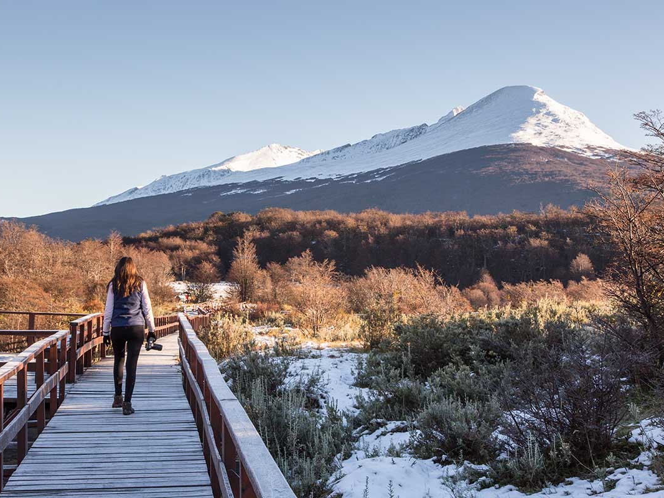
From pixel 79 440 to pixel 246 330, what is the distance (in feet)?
22.8

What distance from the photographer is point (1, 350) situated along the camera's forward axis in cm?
1268

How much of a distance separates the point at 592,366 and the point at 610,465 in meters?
1.28

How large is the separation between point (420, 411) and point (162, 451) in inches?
124

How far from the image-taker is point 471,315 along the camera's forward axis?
38.8ft

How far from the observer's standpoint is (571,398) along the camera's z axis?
5.25 m

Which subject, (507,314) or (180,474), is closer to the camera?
(180,474)

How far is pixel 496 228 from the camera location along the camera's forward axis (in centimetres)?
6296

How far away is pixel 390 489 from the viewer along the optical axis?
171 inches

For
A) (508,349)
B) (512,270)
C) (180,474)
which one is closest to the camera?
(180,474)

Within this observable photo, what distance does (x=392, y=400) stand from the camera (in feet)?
25.1

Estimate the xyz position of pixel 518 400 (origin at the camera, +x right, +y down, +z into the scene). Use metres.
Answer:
(1.88, 1.52, 5.67)

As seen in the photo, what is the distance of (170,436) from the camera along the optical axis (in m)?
5.53

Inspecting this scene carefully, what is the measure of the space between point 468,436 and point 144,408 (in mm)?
3820

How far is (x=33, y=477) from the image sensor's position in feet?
13.9

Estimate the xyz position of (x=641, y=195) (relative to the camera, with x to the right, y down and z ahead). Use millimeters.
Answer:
(4079, -708, 7475)

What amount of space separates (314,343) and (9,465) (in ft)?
27.8

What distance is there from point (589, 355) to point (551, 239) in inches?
2111

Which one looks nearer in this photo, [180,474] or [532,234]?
[180,474]

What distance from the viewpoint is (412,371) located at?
29.2ft

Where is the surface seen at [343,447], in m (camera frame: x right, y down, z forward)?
(0.12, 2.23, 6.26)

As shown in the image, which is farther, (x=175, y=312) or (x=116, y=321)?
(x=175, y=312)

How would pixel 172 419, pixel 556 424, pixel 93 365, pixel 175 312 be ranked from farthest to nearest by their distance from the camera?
pixel 175 312 > pixel 93 365 > pixel 172 419 > pixel 556 424
